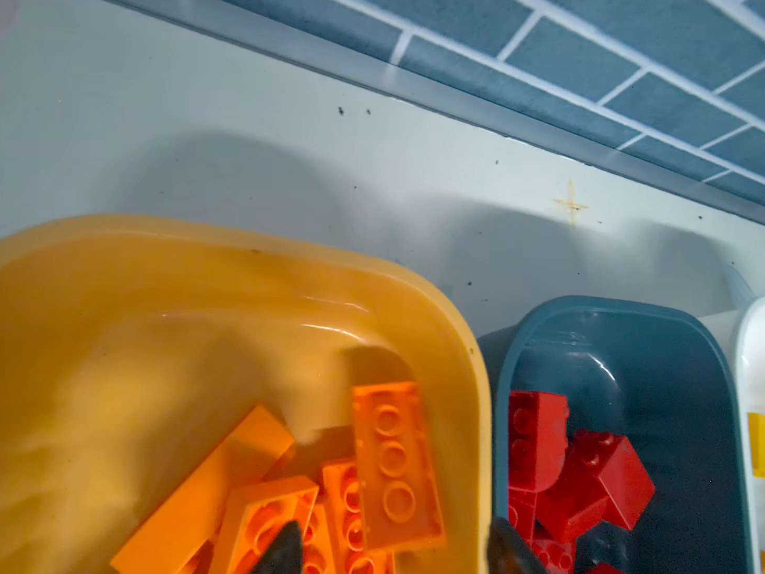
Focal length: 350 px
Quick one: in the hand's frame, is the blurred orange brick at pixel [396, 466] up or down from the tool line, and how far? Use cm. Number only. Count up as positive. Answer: -2.8
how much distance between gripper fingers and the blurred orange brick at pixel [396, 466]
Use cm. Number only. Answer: 5.5
